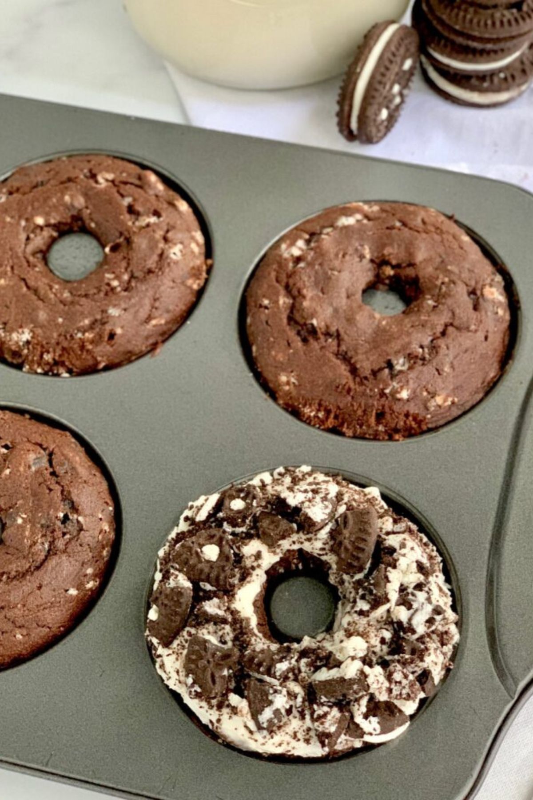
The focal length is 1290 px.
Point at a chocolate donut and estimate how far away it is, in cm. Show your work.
Pixel: (314, 668)
Edge pixels: (156, 572), (451, 658)
Size in pixels = sqrt((451 - 156)^2 + (658 - 572)^2) = 307 px
Physical size: about 8.7 cm
Depth = focal length * physical size / size in pixels = 1290 * 8.7 / 307 = 36.6 cm
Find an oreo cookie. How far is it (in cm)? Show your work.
Pixel: (377, 82)
Edge pixels: (353, 140), (399, 25)
Size in pixels = sqrt((399 - 353)^2 + (140 - 25)^2) = 124 px
Physical size: about 4.3 cm
Depth = focal length * physical size / size in pixels = 1290 * 4.3 / 124 = 44.7 cm
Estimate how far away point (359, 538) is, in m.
0.366
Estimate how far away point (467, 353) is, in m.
0.403
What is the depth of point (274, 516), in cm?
37.6
